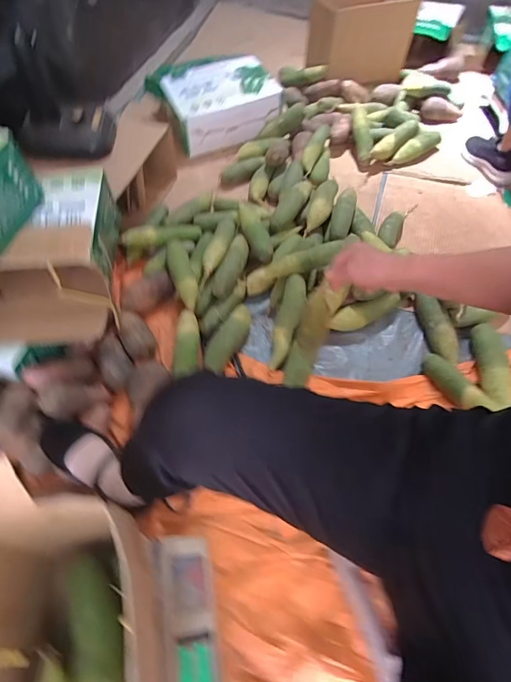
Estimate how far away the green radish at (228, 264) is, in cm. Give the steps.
Edge pixels: (246, 241), (214, 297)
Physical size ≈ 16.4 cm
Apparent size = √((246 - 214)² + (297 - 241)²) = 64 px
Focal length ≈ 390 px
Depth = focal length × physical size / apparent size = 390 × 16.4 / 64 = 99.9 cm
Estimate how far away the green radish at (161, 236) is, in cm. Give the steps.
Edge pixels: (121, 236), (200, 235)
Physical size ≈ 21.9 cm
Apparent size = √((200 - 121)² + (236 - 235)²) = 79 px
Depth = focal length × physical size / apparent size = 390 × 21.9 / 79 = 108.1 cm
